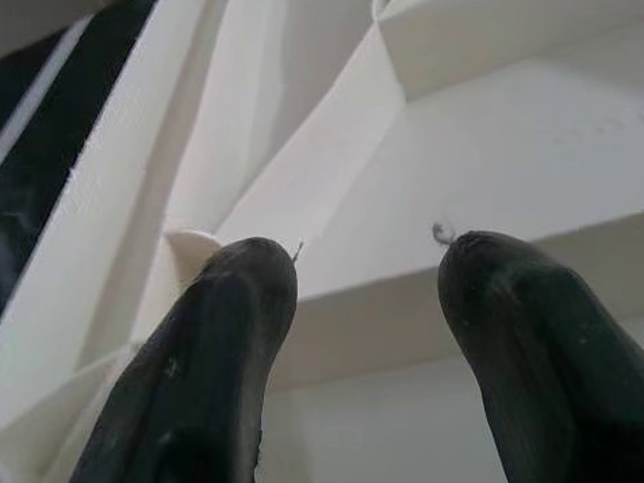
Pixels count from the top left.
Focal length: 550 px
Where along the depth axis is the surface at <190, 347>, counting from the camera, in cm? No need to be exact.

6 centimetres.

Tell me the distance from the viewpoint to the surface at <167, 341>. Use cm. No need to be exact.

7 centimetres.

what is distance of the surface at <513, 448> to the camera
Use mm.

74 millimetres.

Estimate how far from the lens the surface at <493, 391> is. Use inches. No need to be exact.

3 inches.

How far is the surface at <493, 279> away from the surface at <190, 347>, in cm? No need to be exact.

4 centimetres.

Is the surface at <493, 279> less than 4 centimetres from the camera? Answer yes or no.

No.

